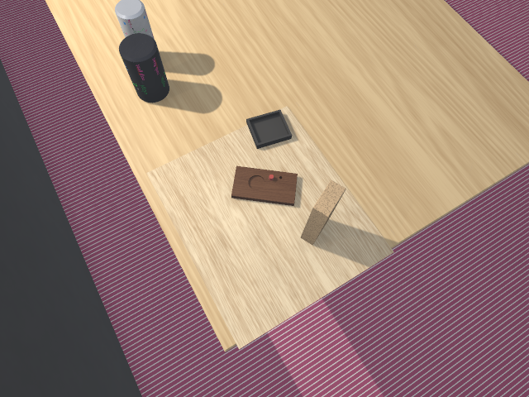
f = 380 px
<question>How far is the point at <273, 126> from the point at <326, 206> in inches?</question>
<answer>10.7 inches.</answer>
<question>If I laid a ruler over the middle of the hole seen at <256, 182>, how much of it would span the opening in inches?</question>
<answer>1.2 inches.</answer>
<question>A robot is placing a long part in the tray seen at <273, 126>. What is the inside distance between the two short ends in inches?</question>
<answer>2.5 inches.</answer>
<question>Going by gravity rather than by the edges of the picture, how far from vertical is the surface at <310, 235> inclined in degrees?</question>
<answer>0°.</answer>
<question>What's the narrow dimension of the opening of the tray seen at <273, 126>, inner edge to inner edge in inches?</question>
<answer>2.2 inches.</answer>
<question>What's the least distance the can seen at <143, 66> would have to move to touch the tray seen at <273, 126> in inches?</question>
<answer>6.8 inches.</answer>
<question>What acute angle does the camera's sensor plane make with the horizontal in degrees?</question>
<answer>23°.</answer>
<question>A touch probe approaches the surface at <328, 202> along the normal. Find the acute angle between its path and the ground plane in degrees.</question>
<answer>90°.</answer>
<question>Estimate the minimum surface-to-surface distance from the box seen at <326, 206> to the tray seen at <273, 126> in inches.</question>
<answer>6.3 inches.</answer>
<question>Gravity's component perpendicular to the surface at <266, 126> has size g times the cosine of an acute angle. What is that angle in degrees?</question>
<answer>0°.</answer>
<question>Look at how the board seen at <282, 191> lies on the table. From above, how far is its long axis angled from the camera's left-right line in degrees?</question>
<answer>7°.</answer>
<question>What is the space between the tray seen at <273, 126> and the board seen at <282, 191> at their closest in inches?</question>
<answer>1.9 inches.</answer>
